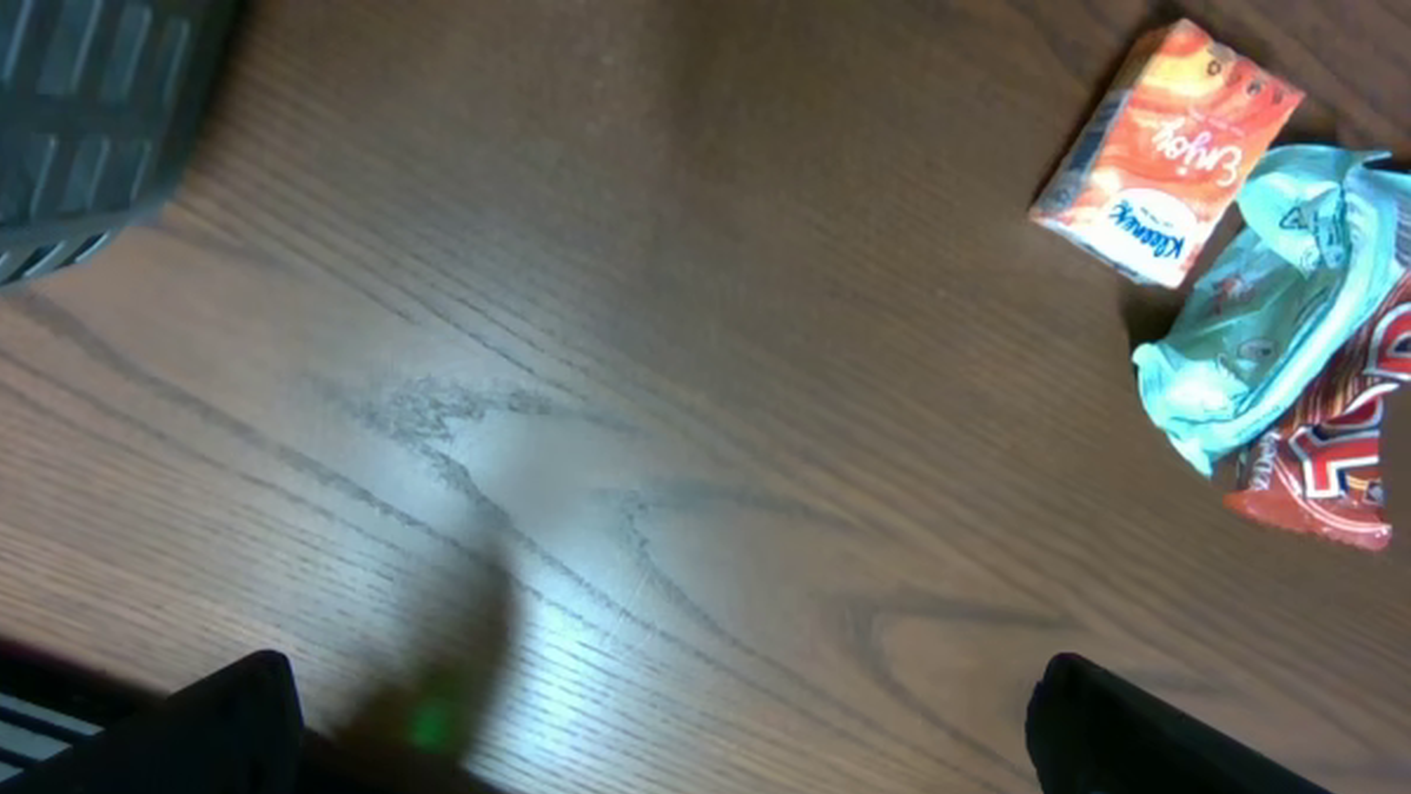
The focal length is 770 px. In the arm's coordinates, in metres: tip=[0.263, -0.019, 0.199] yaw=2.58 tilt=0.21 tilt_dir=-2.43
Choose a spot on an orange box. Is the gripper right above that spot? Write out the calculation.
Orange box: pixel (1193, 109)
Where the gripper would land: (626, 370)
Offset right in the picture ≈ 0.187 m
Offset up in the picture ≈ 0.097 m
Picture right, in the arm's axes = (cos(yaw), sin(yaw)) = (cos(2.58), sin(2.58)) = (-0.846, 0.533)
Picture up, in the arm's axes = (-sin(yaw), cos(yaw)) = (-0.533, -0.846)
Move = offset right · picture right + offset up · picture up = 0.187 · (-0.846, 0.533) + 0.097 · (-0.533, -0.846) = (-0.210, 0.018) m
Goal = tip + move = (0.263, -0.019) + (-0.210, 0.018) = (0.053, -0.001) m
Length of the move = √((-0.210)² + 0.018²) = 0.211 m
Lined up (within 0.02 m)? 0.211 ≥ 0.02, so no
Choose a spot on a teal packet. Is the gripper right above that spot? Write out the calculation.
Teal packet: pixel (1299, 281)
Where the gripper would land: (626, 370)
Offset right in the picture ≈ 0.237 m
Offset up in the picture ≈ 0.040 m
Picture right, in the arm's axes = (cos(yaw), sin(yaw)) = (cos(2.58), sin(2.58)) = (-0.846, 0.533)
Picture up, in the arm's axes = (-sin(yaw), cos(yaw)) = (-0.533, -0.846)
Move = offset right · picture right + offset up · picture up = 0.237 · (-0.846, 0.533) + 0.040 · (-0.533, -0.846) = (-0.222, 0.092) m
Goal = tip + move = (0.263, -0.019) + (-0.222, 0.092) = (0.041, 0.073) m
Length of the move = √((-0.222)² + 0.092²) = 0.240 m
Lined up (within 0.02 m)? 0.240 ≥ 0.02, so no
